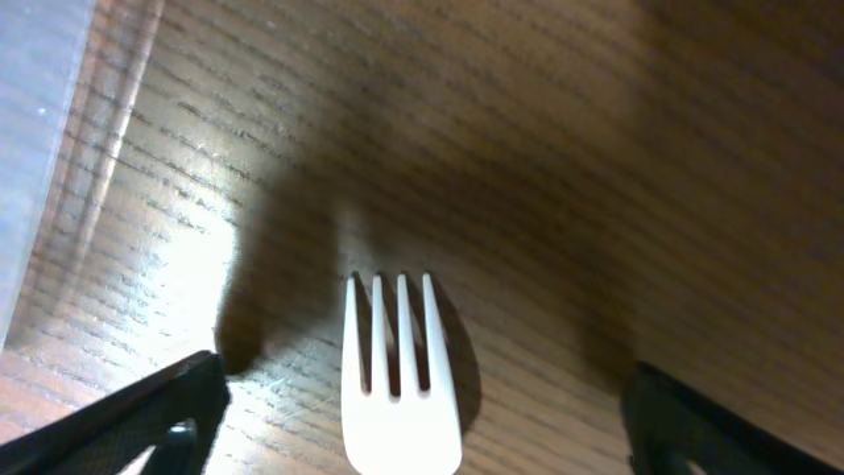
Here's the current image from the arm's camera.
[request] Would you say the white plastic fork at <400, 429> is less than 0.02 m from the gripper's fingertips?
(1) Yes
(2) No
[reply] (1) Yes
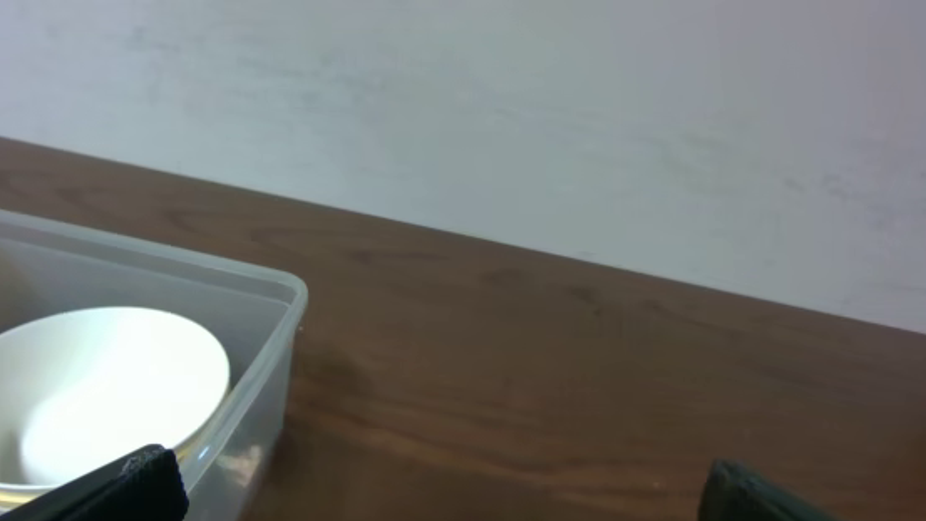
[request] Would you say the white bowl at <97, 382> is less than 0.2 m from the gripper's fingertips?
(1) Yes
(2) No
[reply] (2) No
